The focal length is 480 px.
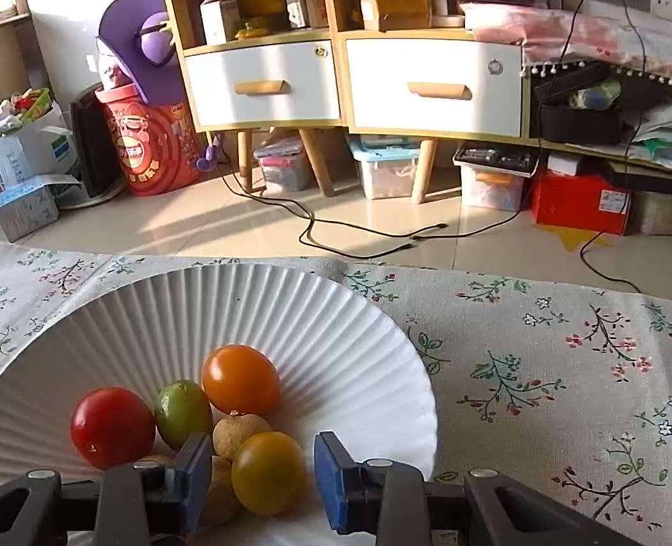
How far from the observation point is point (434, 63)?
868 millimetres

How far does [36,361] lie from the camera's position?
20.4 centimetres

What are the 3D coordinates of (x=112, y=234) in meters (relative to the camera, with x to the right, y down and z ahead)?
(-0.561, -0.110, 1.118)

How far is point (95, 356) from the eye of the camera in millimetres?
219

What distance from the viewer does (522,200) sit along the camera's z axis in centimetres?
104.1

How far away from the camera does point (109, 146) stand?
4.070ft

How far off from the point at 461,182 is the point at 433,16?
0.396 metres

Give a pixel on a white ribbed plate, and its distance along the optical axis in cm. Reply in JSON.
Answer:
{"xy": [330, 333], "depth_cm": 21.8}

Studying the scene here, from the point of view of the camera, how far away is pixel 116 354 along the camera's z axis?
22.3cm

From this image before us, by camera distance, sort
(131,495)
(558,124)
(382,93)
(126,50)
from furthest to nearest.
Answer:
(126,50), (382,93), (558,124), (131,495)

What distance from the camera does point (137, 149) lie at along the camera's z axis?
1202 mm

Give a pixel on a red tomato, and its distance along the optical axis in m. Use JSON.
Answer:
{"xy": [113, 427], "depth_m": 0.168}

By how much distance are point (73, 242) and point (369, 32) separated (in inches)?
34.77

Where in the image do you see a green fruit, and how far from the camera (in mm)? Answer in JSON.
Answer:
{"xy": [183, 413], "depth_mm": 185}

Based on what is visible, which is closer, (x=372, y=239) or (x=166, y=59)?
(x=372, y=239)

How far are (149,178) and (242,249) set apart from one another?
0.466 metres

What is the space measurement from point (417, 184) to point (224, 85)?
0.488m

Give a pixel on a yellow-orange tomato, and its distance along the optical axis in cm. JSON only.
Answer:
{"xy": [270, 472], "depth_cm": 15.2}

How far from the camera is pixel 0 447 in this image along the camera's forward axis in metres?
0.164

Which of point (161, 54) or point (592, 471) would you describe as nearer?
point (592, 471)

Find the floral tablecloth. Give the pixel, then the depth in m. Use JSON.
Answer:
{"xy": [587, 384], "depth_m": 0.213}

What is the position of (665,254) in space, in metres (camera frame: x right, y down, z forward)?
(0.741, -0.066, 0.878)
